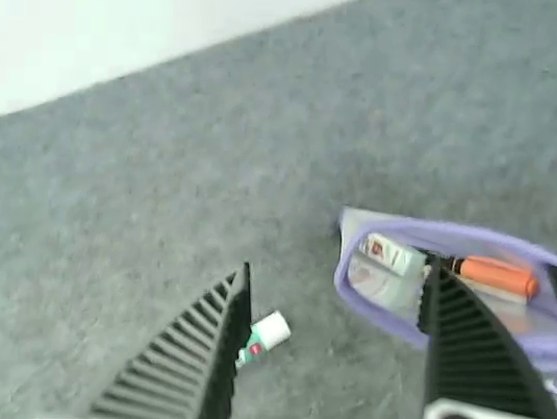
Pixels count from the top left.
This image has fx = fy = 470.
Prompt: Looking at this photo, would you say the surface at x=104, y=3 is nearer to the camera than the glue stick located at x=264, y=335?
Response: no

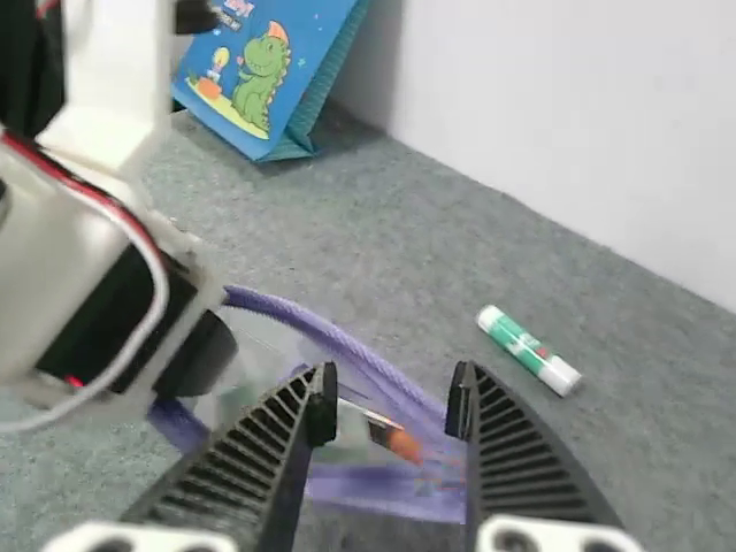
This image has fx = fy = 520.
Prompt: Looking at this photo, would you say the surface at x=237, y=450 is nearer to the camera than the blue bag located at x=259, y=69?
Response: yes

